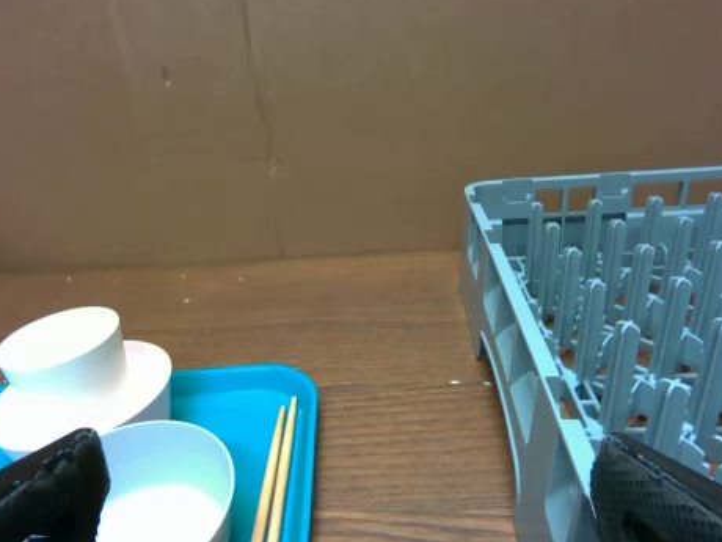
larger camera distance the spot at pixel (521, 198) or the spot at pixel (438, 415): the spot at pixel (521, 198)
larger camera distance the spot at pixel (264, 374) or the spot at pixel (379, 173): the spot at pixel (379, 173)
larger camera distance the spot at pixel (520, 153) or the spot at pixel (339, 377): the spot at pixel (520, 153)
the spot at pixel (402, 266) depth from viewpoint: 0.602m
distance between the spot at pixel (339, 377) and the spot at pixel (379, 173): 0.273m
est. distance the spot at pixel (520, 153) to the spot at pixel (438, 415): 0.343m
